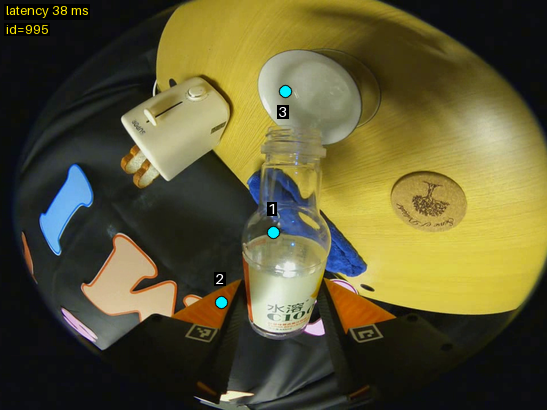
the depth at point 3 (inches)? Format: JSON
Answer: {"result_in": 5.0}
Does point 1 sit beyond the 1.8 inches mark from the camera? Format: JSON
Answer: {"result": true}
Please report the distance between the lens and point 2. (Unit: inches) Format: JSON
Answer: {"result_in": 4.0}
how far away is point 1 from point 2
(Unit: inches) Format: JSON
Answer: {"result_in": 2.6}
